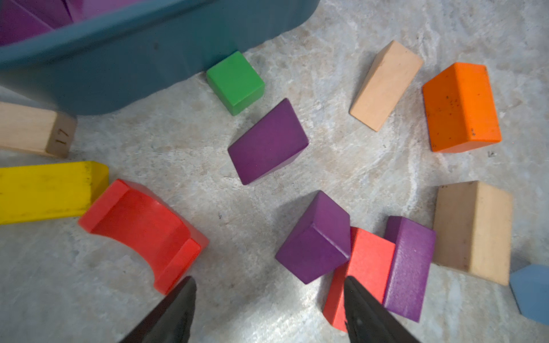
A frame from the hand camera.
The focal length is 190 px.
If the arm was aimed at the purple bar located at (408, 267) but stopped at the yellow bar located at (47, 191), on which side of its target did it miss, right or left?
Left
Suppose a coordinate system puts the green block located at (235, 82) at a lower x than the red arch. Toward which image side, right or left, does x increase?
Left
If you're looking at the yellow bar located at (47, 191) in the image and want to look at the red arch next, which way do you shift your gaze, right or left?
Right
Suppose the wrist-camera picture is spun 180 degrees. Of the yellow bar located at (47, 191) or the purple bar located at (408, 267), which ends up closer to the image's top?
The purple bar
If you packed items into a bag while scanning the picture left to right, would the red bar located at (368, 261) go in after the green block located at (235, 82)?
Yes
